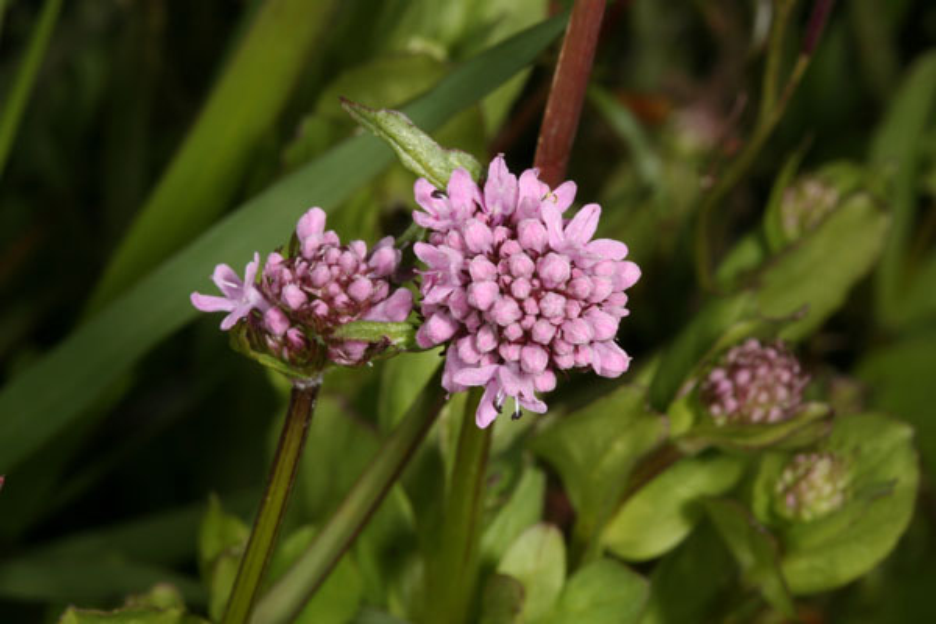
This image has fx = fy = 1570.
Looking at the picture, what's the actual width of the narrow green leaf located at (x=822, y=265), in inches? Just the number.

0.3

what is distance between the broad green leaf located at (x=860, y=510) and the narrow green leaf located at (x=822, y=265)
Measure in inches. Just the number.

1.2

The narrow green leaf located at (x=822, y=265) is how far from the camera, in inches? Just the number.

6.3

